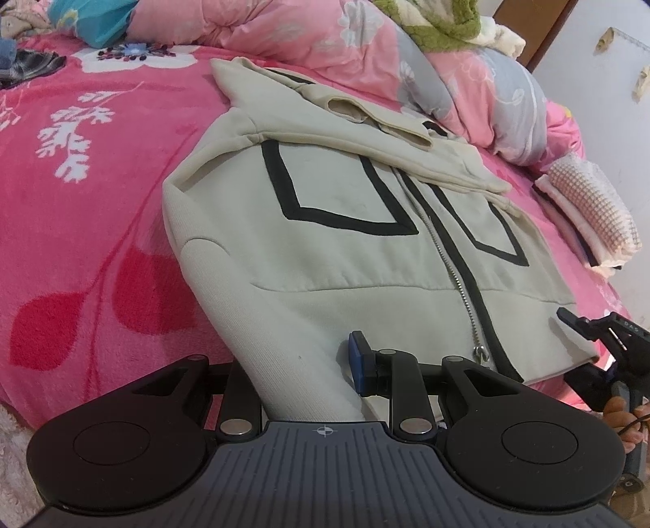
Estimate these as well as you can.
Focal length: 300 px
Tell me how far into the scene the green plush at 442,20 sits, measured from the camera. Use inches. Just the number.
16.1
Tell me how far into the scene the cream zip-up jacket at 345,251 sits, measured from the camera. Use inches. Just the number.
7.7
Tell me how far into the scene the spot at pixel 202,319 sits, measured from the camera. Use inches. Just the number.
5.6
Tell me how far into the scene the pink blanket at 81,202 sits, measured from the camera. Use inches. Just the number.
5.6
Tell me how far into the scene the spot at pixel 271,333 sits, measured from the camera. Use inches. Just the number.
3.8
Tell me how far into the scene the spot at pixel 443,165 sits, measured from the camera. Use inches. Just the number.
14.9
From where the camera stands, is the spot at pixel 245,193 or the spot at pixel 542,303 closer?
spot at pixel 245,193
